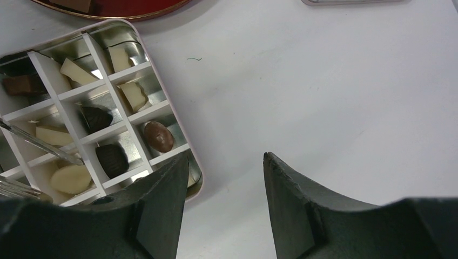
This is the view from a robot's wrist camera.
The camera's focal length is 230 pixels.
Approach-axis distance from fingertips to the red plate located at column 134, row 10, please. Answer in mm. Close to 185 mm.
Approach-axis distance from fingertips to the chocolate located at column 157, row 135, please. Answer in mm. Close to 62 mm.
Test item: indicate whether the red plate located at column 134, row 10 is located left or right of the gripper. Left, I think.
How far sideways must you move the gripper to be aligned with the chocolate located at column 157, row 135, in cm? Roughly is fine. Close to 7 cm to the left.
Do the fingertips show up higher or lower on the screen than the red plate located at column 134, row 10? The fingertips are lower in the frame.
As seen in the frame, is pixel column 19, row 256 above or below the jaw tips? Pixel column 19, row 256 appears below the jaw tips in the frame.
